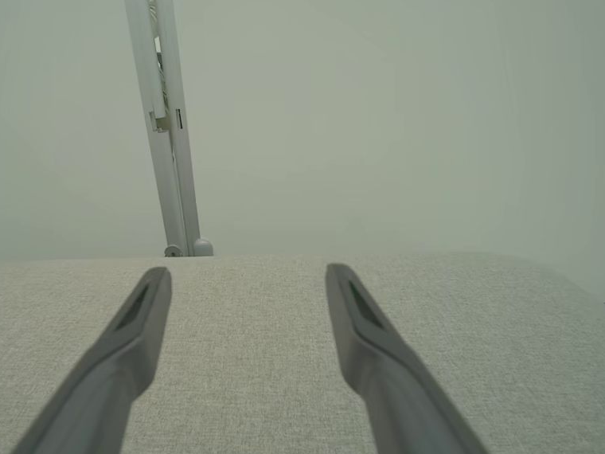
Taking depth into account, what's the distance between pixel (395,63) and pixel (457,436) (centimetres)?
71.0 centimeters
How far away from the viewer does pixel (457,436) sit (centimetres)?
6.6 centimeters
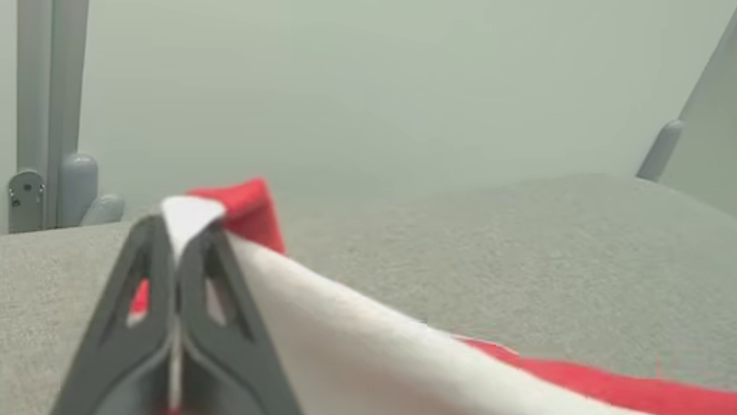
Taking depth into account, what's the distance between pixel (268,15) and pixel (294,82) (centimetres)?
9.2 centimeters
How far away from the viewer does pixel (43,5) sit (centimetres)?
57.6 centimeters
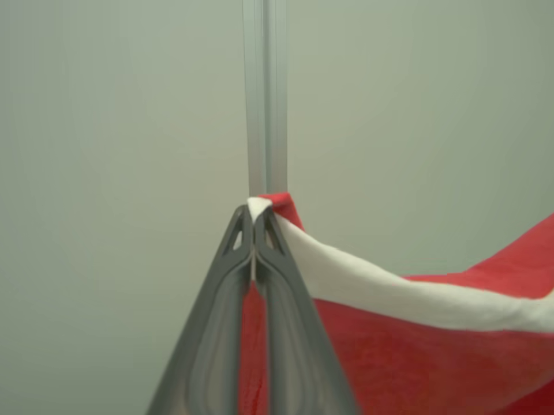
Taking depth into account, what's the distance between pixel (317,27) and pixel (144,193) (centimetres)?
38.5 centimeters
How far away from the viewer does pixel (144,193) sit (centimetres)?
40.1 centimeters
